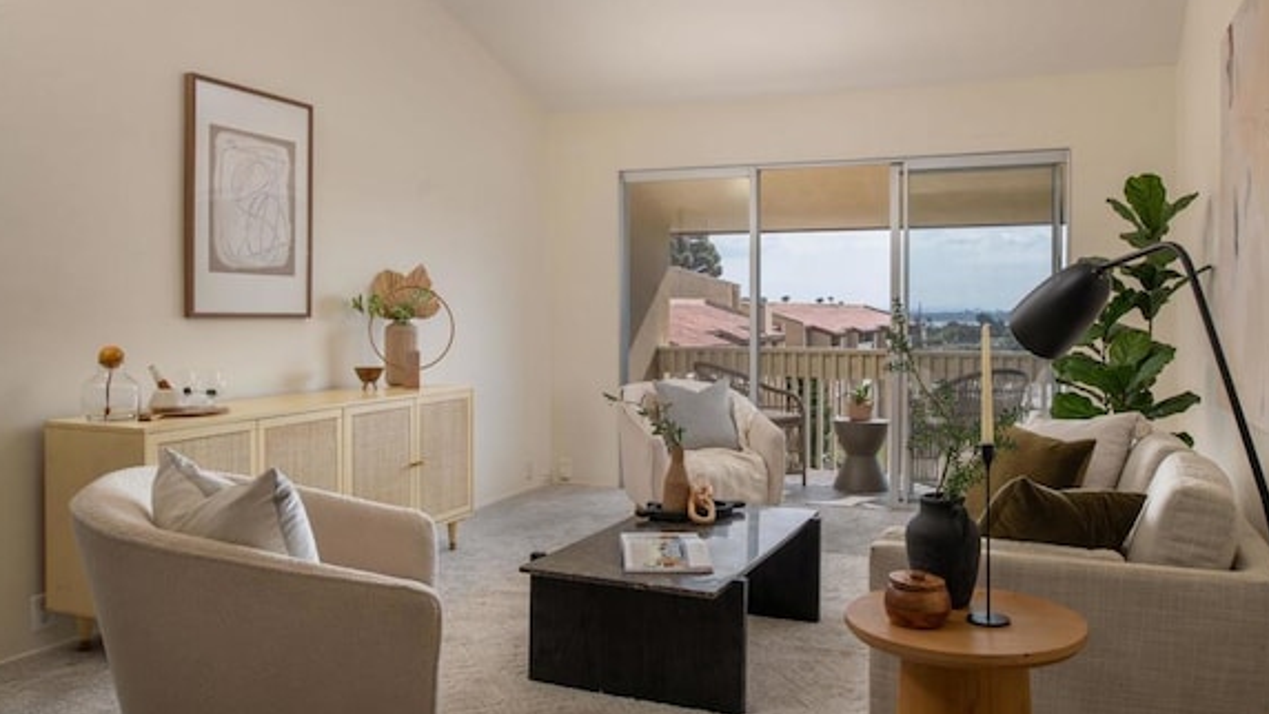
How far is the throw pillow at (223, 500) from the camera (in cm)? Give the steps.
Edges: (151, 487), (310, 523)
Real size ≈ 34.2 cm
Apparent size = sqrt((310 - 151)^2 + (523 - 487)^2) = 163 px
Focal length ≈ 1010 px
Depth = focal length * real size / apparent size = 1010 * 34.2 / 163 = 211.9 cm
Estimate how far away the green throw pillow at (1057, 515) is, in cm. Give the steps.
Edges: (991, 505), (1137, 521)
Real size ≈ 35.4 cm
Apparent size = sqrt((1137 - 991)^2 + (521 - 505)^2) = 147 px
Depth = focal length * real size / apparent size = 1010 * 35.4 / 147 = 243.2 cm
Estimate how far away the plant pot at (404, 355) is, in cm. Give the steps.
Edges: (402, 321), (402, 388)
Real size ≈ 32.1 cm
Apparent size = 388 - 321 = 67 px
Depth = focal length * real size / apparent size = 1010 * 32.1 / 67 = 483.9 cm
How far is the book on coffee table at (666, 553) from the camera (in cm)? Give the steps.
Edges: (621, 553), (710, 553)
Real size ≈ 26.8 cm
Apparent size = 710 - 621 = 89 px
Depth = focal length * real size / apparent size = 1010 * 26.8 / 89 = 304.1 cm
